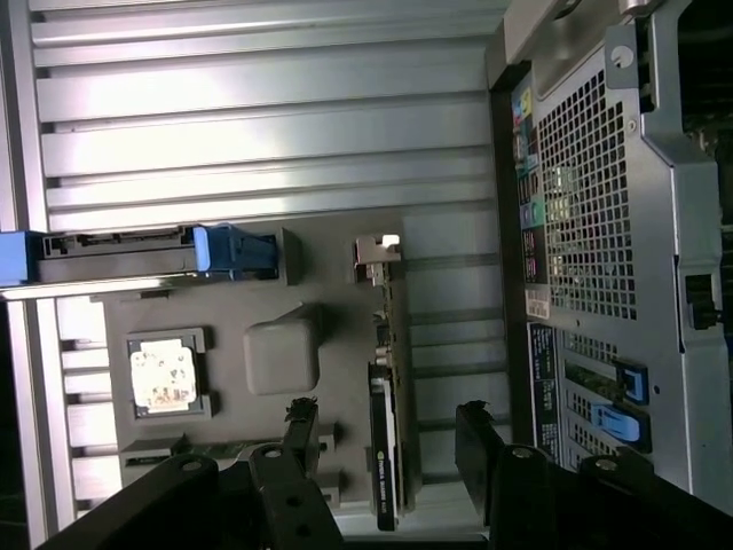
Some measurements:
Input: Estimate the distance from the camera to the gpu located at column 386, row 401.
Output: ~250 mm
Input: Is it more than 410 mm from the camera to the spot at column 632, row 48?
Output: nope
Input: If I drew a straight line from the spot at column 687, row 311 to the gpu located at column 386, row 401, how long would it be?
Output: ~148 mm
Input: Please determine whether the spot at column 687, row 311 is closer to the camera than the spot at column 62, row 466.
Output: yep
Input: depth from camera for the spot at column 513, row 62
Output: ~268 mm
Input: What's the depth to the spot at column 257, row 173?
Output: ~328 mm
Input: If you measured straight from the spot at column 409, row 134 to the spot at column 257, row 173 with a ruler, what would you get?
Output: ~114 mm
